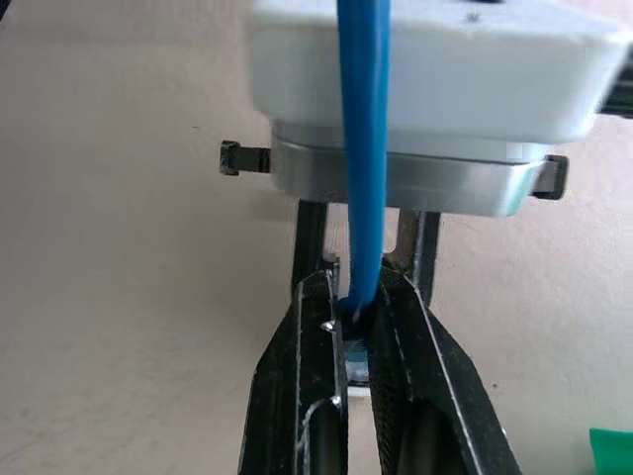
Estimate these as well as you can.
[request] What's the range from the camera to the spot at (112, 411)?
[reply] 13.7 centimetres.
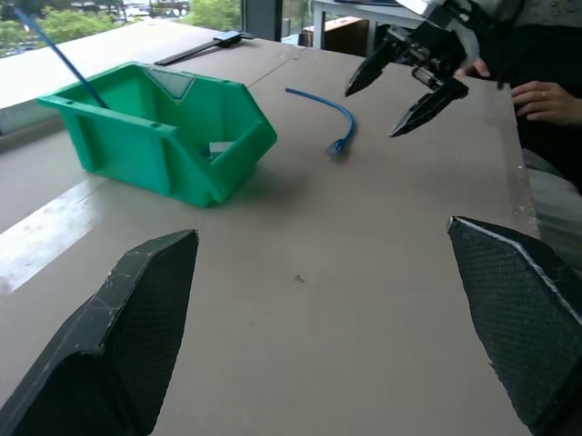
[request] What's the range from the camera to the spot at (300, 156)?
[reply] 38.9 centimetres.
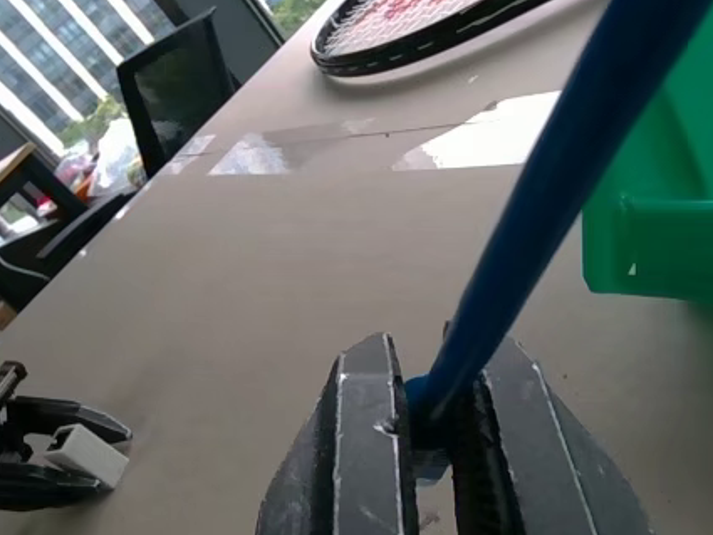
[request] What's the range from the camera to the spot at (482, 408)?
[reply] 7.5 centimetres.
